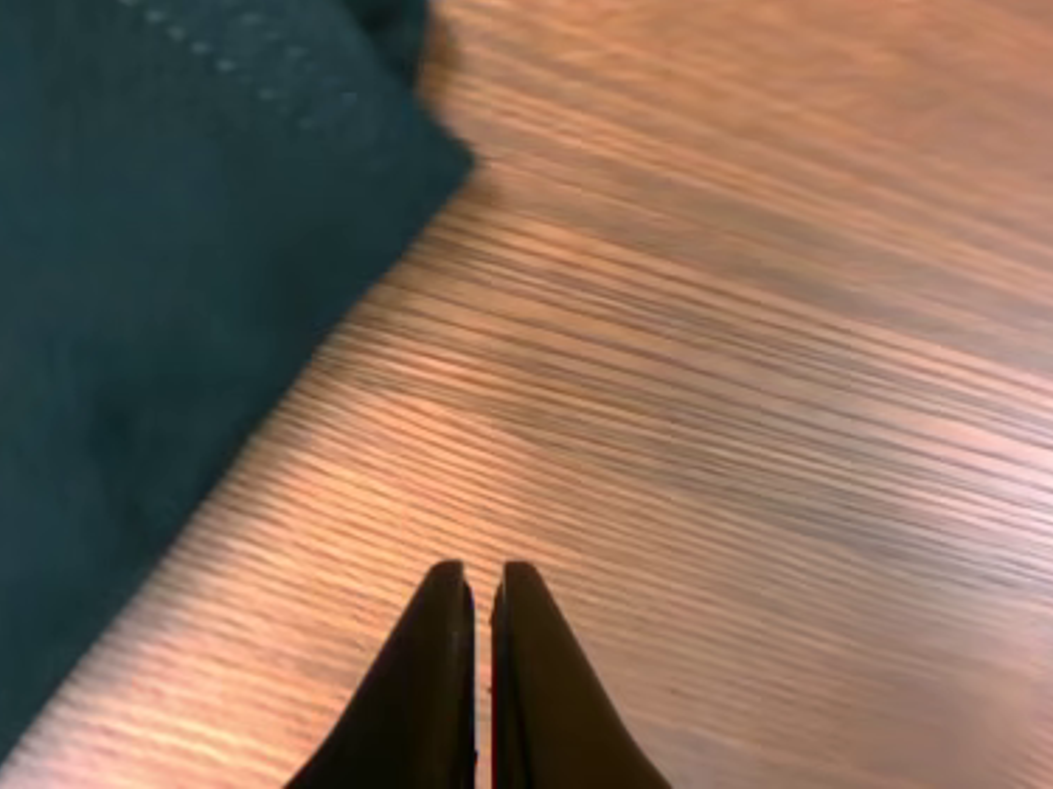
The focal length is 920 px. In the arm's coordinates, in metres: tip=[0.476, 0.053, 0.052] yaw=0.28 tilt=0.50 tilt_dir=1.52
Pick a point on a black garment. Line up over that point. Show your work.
Black garment: at (26, 161)
Where the gripper would land: (424, 487)
Gap right in the image ~ -0.066 m
Gap up in the image ~ 0.054 m
Image right, in the arm's axes = (cos(yaw), sin(yaw)) = (cos(0.28), sin(0.28)) = (0.961, 0.276)
Image up, in the arm's axes = (-sin(yaw), cos(yaw)) = (-0.276, 0.961)
Move = gap right * image right + gap up * image up = -0.066 * (0.961, 0.276) + 0.054 * (-0.276, 0.961) = (-0.078, 0.034) m
Target = tip + move = (0.476, 0.053) + (-0.078, 0.034) = (0.398, 0.087) m
Length of the move = sqrt((-0.078)**2 + 0.034**2) = 0.085 m
Already lined up (within 0.02 m)? 0.085 >= 0.02, so no
